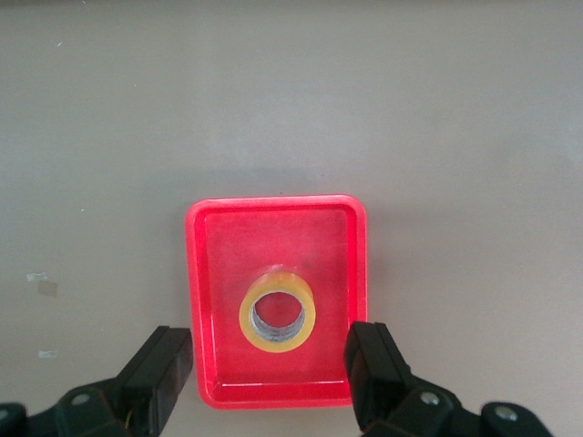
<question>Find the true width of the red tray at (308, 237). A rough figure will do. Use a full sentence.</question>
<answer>Edge to edge, the red tray at (308, 237) spans 265 mm.</answer>
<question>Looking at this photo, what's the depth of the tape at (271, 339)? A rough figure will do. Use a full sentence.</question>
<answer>The distance from the camera to the tape at (271, 339) is 524 mm.</answer>
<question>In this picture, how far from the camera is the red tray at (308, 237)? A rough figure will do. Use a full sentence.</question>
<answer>The red tray at (308, 237) appears at a camera distance of 545 mm.</answer>
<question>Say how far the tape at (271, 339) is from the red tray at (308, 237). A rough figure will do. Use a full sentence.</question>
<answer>Measured point to point, the tape at (271, 339) and the red tray at (308, 237) are 162 mm apart.</answer>
